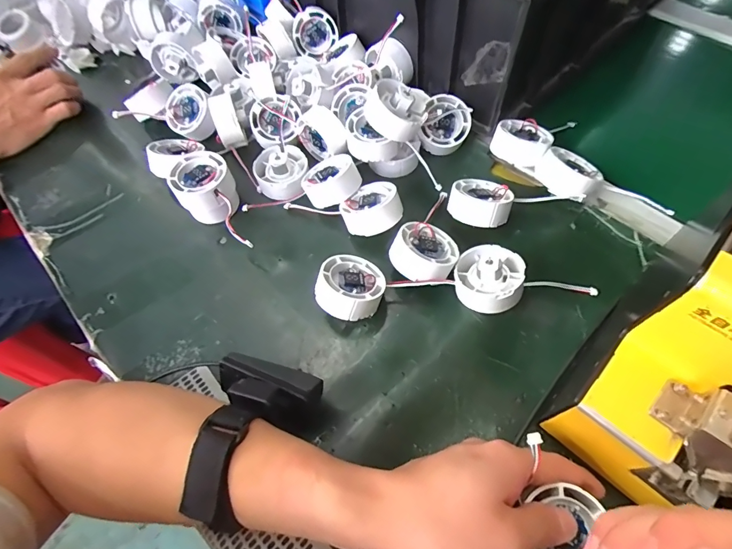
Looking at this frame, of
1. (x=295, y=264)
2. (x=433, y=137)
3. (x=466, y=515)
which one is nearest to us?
(x=466, y=515)

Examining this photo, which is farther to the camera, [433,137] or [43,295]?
[43,295]

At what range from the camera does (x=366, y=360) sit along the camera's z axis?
0.319 m

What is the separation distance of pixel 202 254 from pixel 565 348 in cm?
32.4

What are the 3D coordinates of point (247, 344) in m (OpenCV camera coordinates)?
(-0.099, 0.058, 0.333)

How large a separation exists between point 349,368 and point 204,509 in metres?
0.137

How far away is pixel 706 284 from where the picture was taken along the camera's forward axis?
182 millimetres

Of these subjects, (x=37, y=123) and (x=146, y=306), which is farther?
(x=37, y=123)

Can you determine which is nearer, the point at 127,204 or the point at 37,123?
the point at 127,204

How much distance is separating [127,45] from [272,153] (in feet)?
1.115

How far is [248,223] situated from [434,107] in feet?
0.723

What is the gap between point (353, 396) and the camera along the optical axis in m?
0.302

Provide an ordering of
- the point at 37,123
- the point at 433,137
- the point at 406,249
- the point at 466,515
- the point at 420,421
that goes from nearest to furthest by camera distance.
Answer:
the point at 466,515, the point at 420,421, the point at 406,249, the point at 433,137, the point at 37,123

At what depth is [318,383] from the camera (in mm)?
279

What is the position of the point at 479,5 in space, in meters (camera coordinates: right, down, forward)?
(0.101, -0.239, 0.356)

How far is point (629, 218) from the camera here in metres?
0.366

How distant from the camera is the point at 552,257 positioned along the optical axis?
35.2cm

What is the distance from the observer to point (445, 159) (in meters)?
0.425

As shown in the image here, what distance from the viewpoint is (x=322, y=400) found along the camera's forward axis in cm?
29.5

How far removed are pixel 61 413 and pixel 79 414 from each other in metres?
0.012

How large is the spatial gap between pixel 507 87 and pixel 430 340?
0.248 m

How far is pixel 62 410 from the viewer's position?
0.791ft

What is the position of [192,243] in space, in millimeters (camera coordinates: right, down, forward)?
(-164, -29, 379)
